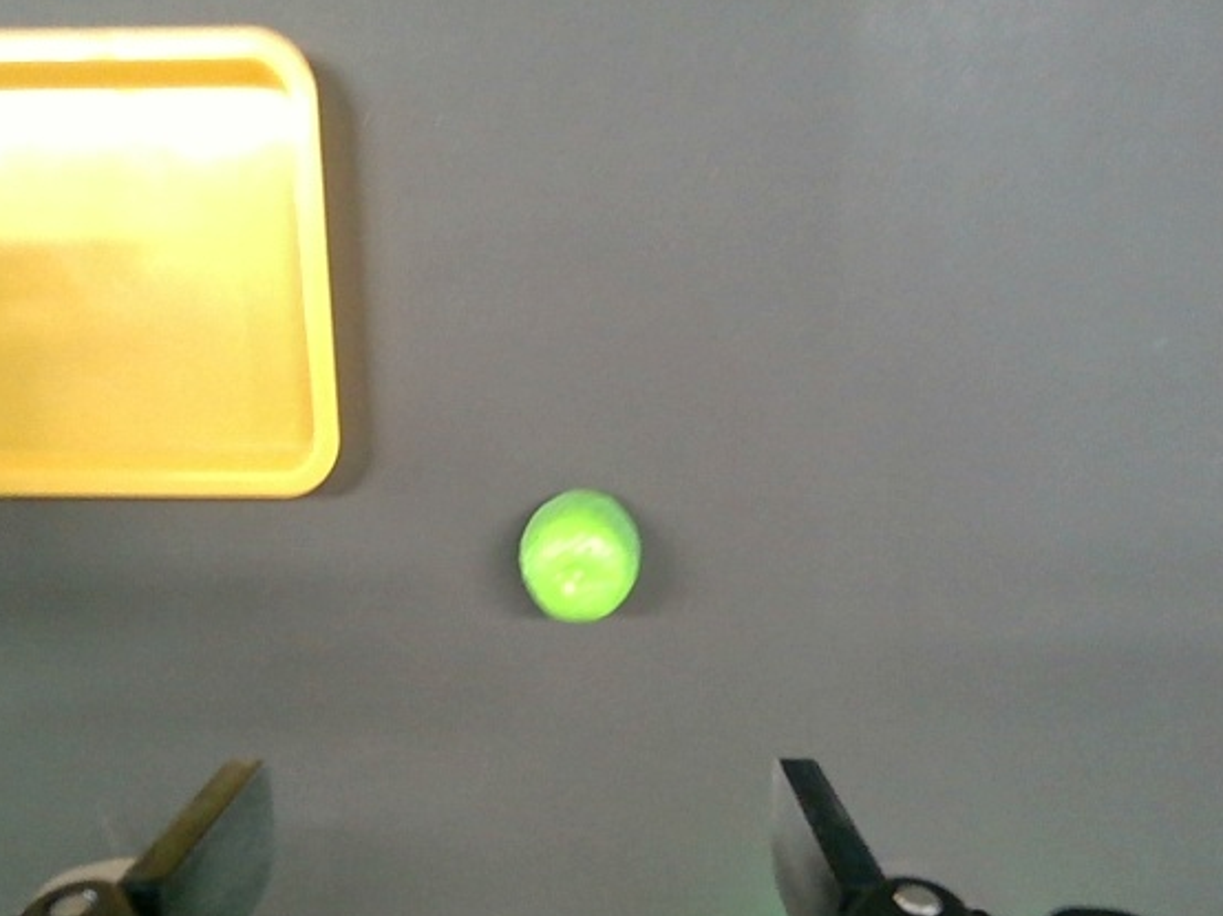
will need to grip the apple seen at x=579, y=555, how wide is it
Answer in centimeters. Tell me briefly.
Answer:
A gripper closing on the apple seen at x=579, y=555 needs an opening of about 7.4 centimeters.
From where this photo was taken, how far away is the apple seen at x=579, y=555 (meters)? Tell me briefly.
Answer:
The distance between the lens and the apple seen at x=579, y=555 is 0.495 meters.
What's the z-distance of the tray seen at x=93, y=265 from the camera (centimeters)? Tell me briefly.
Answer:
Seen from the camera, the tray seen at x=93, y=265 lies at a depth of 52.7 centimeters.
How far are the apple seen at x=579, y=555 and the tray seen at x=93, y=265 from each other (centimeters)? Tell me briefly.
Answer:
The apple seen at x=579, y=555 and the tray seen at x=93, y=265 are 35.1 centimeters apart.
